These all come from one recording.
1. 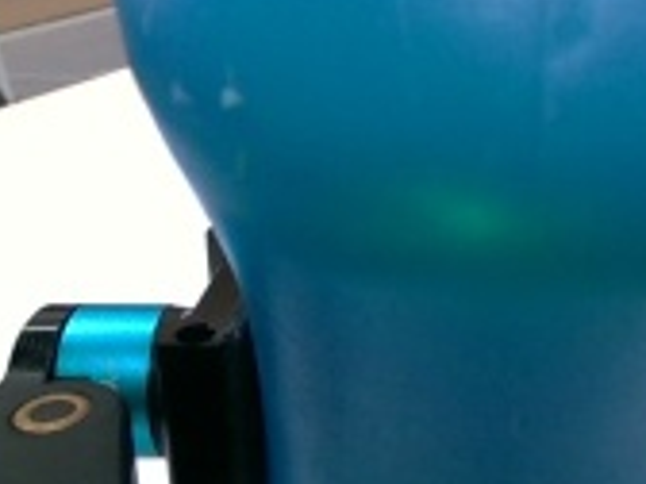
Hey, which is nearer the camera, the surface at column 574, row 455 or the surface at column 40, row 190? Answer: the surface at column 574, row 455
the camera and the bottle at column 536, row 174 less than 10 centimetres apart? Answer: yes
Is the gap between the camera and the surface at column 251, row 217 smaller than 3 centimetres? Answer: no
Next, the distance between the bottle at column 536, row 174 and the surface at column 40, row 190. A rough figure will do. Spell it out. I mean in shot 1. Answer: thirty-two centimetres
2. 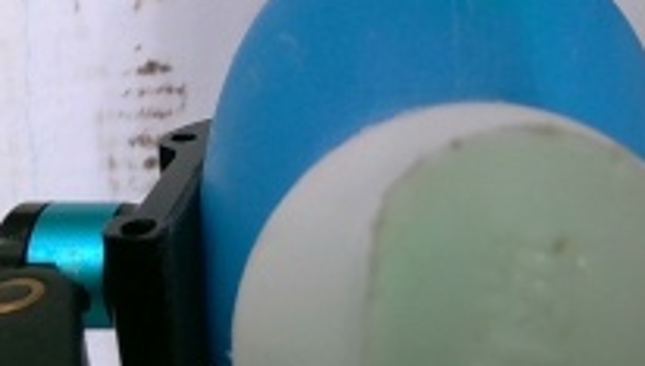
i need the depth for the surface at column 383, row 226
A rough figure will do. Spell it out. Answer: six centimetres
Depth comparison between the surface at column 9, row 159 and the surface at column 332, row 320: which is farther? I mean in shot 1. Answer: the surface at column 9, row 159
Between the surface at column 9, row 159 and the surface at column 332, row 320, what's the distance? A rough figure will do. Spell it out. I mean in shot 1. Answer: thirty-four centimetres
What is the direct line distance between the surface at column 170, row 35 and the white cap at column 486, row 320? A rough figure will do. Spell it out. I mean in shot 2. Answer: twenty-nine centimetres
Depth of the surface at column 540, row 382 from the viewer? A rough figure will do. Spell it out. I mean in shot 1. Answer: six centimetres
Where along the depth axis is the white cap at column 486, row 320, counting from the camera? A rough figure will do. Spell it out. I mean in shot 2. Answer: six centimetres
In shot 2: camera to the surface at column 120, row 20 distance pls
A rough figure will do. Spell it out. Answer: thirty-three centimetres
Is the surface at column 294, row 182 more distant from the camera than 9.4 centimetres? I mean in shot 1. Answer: no
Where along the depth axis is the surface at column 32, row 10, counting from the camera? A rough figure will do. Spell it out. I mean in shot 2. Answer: thirty-three centimetres
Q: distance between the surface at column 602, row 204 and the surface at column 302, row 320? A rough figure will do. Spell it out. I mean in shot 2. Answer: three centimetres
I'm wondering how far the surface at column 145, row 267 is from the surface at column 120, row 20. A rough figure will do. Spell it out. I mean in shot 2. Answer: twenty-seven centimetres
